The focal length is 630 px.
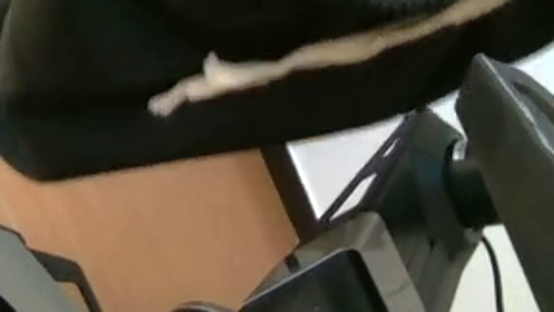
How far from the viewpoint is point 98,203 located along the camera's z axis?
1.33 metres

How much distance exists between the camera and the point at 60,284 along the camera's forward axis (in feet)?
3.01

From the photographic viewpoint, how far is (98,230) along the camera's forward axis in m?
1.32

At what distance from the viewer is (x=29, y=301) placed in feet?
2.85

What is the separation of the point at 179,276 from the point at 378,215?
1.05m

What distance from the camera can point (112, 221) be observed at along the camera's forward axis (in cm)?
135.7

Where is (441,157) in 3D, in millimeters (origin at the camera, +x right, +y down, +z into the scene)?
(157, 0, 636)

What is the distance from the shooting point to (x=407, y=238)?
1.860 feet

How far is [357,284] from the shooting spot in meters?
0.50

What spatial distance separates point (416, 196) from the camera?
0.60 metres

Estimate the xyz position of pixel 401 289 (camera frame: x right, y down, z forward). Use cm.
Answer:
(9.7, 10.6, 53.0)

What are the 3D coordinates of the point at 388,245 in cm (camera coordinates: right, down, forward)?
(8.7, 7.1, 53.0)

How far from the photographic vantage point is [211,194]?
165.3 cm
